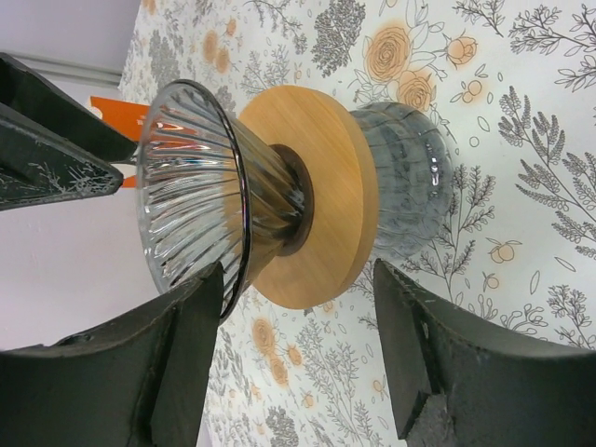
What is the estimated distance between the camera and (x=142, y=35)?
65.6 centimetres

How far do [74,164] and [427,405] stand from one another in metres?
0.166

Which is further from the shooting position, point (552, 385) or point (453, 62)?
point (453, 62)

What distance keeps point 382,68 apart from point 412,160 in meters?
0.089

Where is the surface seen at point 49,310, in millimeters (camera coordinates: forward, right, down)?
(531, -373, 126)

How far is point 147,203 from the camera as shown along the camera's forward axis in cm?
20.3

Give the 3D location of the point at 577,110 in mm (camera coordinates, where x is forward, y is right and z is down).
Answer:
(182, 138, -58)

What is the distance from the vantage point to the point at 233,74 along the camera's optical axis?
427mm

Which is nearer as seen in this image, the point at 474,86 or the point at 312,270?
the point at 312,270

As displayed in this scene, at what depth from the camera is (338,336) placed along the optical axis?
325mm

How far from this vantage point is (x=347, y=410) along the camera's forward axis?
0.322m

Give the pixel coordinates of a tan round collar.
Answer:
[321,186]

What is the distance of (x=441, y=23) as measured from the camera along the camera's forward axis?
23.2 cm

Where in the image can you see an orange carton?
(110, 114)

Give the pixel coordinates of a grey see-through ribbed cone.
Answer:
(200,186)

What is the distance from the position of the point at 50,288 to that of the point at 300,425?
0.430 m

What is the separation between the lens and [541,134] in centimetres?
19.5

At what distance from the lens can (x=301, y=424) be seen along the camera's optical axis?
0.376 meters

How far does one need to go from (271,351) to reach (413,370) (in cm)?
33.4

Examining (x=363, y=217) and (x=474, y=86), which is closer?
(x=363, y=217)
